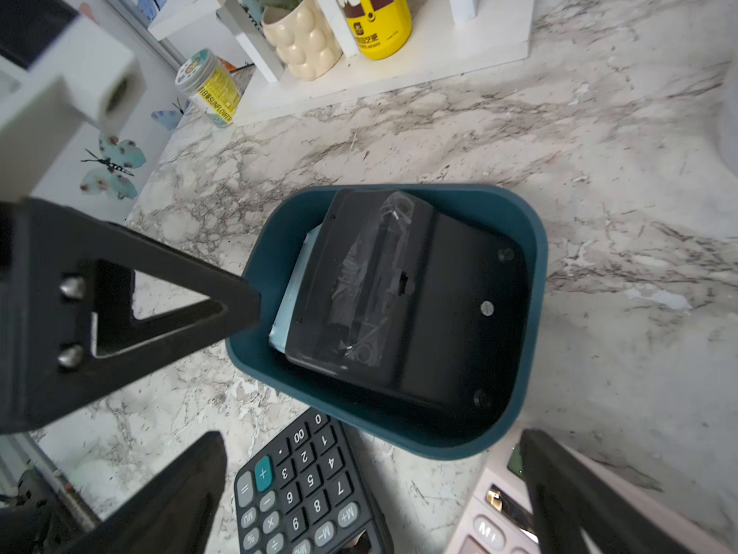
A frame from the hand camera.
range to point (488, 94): 33 cm
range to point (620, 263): 22 cm
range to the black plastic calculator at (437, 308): 19 cm
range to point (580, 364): 21 cm
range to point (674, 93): 24 cm
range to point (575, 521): 8 cm
